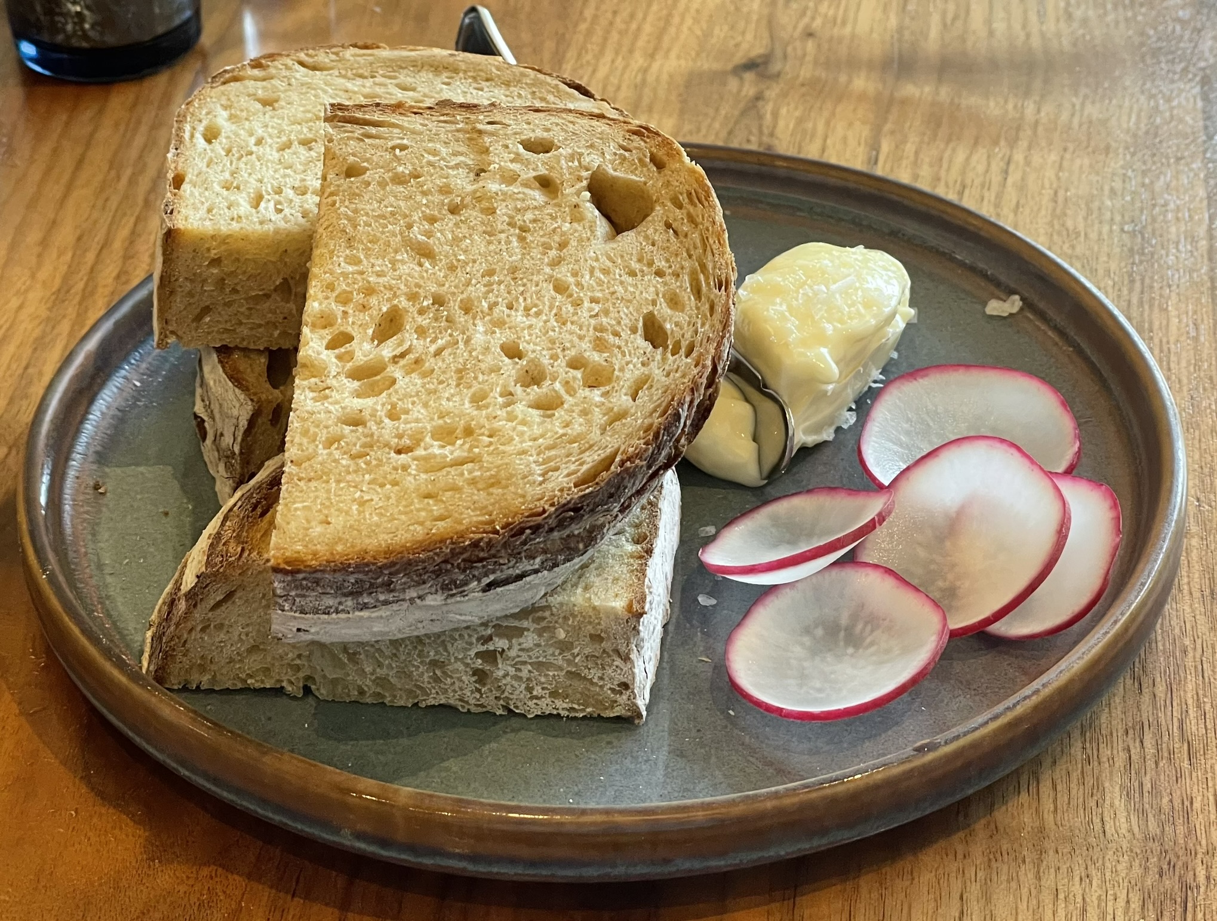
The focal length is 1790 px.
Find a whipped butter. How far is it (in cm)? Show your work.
Pixel: (813, 338)
Opposite edges: (716, 475), (876, 251)
Apparent size = sqrt((876 - 716)^2 + (475 - 251)^2) = 275 px
Actual size ≈ 6.2 cm
Depth = focal length * actual size / apparent size = 1790 * 6.2 / 275 = 40.4 cm
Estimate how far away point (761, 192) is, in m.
0.460
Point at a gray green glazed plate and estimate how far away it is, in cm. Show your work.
Pixel: (691, 725)
Opposite edges: (78, 674), (1177, 512)
Apparent size = sqrt((1177 - 78)^2 + (674 - 512)^2) = 1111 px
Actual size ≈ 20.7 cm
Depth = focal length * actual size / apparent size = 1790 * 20.7 / 1111 = 33.4 cm
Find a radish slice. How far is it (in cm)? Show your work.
Pixel: (836, 644)
Opposite edges: (727, 668), (946, 617)
Apparent size = sqrt((946 - 727)^2 + (668 - 617)^2) = 225 px
Actual size ≈ 4.3 cm
Depth = focal length * actual size / apparent size = 1790 * 4.3 / 225 = 34.2 cm
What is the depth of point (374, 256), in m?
0.357
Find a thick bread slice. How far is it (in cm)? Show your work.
Pixel: (432, 667)
Opposite edges: (151, 623), (658, 631)
Apparent size = sqrt((658 - 151)^2 + (631 - 623)^2) = 507 px
Actual size ≈ 9.4 cm
Depth = focal length * actual size / apparent size = 1790 * 9.4 / 507 = 33.2 cm
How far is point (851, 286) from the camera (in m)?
0.407
